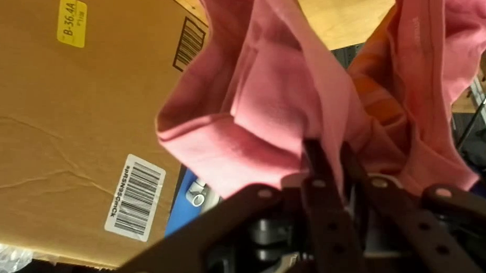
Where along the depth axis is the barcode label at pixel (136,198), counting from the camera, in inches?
approx. 15.0 in
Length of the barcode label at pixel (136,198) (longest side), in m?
approx. 0.076 m
